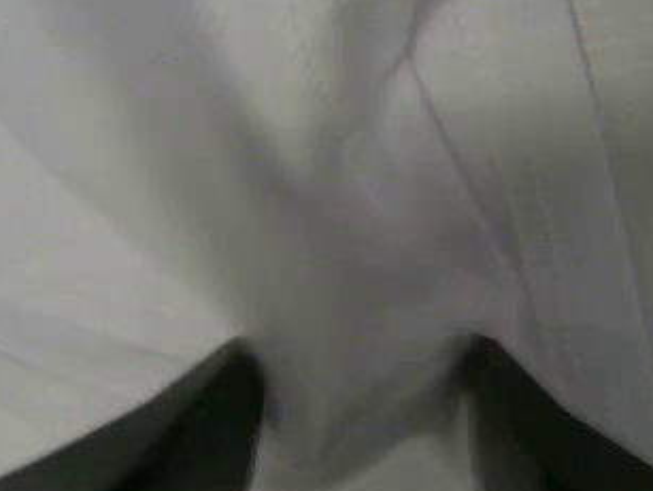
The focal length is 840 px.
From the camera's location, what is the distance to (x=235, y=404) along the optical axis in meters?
0.13

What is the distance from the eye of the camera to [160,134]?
0.15 meters

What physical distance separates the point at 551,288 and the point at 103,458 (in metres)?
0.08

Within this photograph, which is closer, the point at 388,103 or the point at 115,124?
the point at 388,103

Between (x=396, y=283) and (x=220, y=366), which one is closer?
(x=220, y=366)

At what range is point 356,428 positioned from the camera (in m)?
0.17

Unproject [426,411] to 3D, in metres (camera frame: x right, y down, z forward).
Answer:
(0.020, 0.033, 0.163)

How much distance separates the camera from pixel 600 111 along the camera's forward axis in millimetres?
130

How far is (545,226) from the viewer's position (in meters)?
0.14

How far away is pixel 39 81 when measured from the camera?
0.522ft

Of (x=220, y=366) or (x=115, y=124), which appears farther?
(x=115, y=124)

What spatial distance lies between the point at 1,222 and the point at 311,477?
0.09 meters

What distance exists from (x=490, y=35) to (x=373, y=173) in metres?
0.03

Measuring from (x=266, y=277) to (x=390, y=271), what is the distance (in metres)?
0.03

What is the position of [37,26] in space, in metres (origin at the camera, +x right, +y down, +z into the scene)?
(-0.051, -0.039, 0.153)

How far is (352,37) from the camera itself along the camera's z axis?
0.13m

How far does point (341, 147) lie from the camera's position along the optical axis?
0.14m

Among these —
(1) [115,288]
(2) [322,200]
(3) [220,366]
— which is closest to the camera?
(3) [220,366]

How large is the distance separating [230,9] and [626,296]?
83mm

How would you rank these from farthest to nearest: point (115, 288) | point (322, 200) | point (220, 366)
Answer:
point (115, 288)
point (322, 200)
point (220, 366)

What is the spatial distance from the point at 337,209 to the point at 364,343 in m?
0.03

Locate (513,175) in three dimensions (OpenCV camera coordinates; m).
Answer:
(0.031, -0.012, 0.136)

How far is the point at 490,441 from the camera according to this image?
0.410ft
